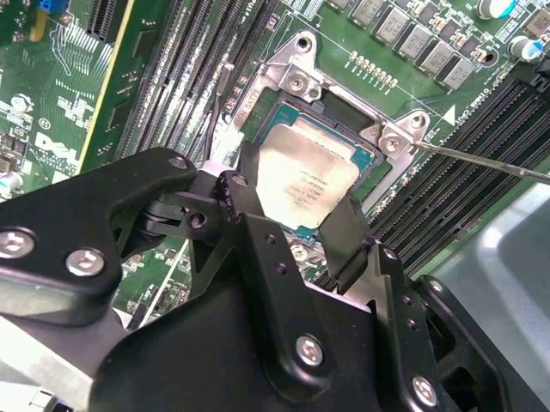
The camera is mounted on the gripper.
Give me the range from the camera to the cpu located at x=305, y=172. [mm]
The depth is 149 millimetres.

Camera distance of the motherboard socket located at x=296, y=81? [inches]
Roughly 5.2 inches.

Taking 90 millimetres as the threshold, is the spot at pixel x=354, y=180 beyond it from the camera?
yes

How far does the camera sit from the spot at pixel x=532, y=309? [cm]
About 12.9 centimetres from the camera.

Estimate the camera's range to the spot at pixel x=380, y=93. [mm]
Close to 136 millimetres.

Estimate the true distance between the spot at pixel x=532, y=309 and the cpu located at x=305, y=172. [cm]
Somewhere around 10.3 centimetres.

